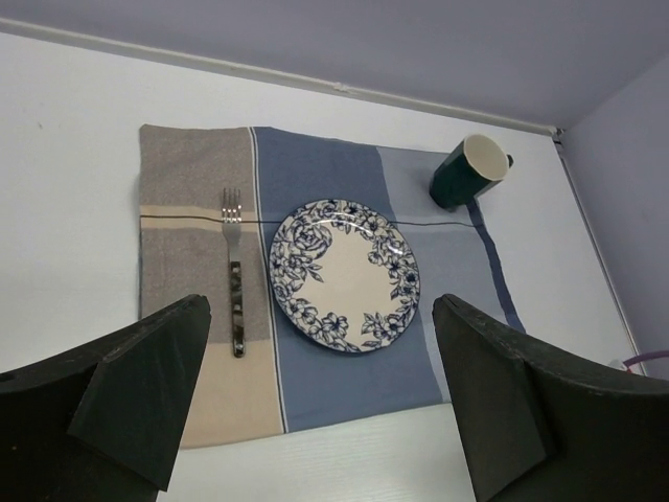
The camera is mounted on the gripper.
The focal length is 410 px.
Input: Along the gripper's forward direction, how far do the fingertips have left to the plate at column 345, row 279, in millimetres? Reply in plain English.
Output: Along the gripper's pointing direction, the plate at column 345, row 279 lies ahead of the fingertips by 239 mm.
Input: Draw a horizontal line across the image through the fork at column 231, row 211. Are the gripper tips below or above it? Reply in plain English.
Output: In the image, the gripper tips are below the fork at column 231, row 211.
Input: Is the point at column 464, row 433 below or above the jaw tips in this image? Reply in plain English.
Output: The point at column 464, row 433 appears below the jaw tips in the image.
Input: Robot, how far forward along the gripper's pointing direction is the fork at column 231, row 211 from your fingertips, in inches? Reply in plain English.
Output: Only counting the approach direction, the fork at column 231, row 211 is forward of the fingertip plane by 11.5 in.
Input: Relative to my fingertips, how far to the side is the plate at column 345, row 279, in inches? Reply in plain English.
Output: Compared with the fingertips, the plate at column 345, row 279 sits off to the side by 0.7 in to the right.
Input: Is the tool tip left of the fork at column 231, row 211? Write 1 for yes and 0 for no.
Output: 0
